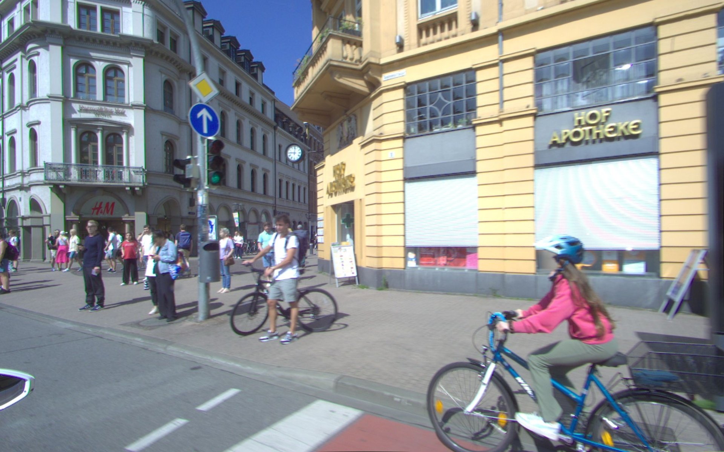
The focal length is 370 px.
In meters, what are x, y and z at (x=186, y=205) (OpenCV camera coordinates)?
(-12.55, -1.89, 26.37)

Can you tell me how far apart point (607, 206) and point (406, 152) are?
4533 millimetres

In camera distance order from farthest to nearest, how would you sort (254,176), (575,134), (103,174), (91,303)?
(254,176), (103,174), (91,303), (575,134)

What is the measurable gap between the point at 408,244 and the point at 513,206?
2704 mm

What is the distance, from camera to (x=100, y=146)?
22395mm

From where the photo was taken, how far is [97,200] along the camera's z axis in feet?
78.5

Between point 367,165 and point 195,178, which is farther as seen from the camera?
point 367,165

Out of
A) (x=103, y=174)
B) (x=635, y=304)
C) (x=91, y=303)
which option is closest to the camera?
(x=635, y=304)

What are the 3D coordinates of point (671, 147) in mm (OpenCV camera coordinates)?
(5524, -1478, 6613)

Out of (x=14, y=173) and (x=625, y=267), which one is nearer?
(x=625, y=267)

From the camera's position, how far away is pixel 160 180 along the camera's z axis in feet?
78.8

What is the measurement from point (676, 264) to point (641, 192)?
1.36 metres

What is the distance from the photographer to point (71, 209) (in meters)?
21.7

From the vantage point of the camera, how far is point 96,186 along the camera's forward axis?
22.0 m

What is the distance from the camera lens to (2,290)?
1065 centimetres

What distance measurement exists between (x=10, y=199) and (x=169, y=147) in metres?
10.4

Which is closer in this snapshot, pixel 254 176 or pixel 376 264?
pixel 376 264

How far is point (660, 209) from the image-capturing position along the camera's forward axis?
267 inches

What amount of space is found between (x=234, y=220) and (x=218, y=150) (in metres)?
26.9

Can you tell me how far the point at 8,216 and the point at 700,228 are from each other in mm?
33804

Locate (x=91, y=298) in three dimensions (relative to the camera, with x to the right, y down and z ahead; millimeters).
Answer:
(-5992, 1400, 8175)

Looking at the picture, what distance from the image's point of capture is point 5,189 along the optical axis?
24.1 m

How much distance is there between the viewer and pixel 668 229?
6641mm
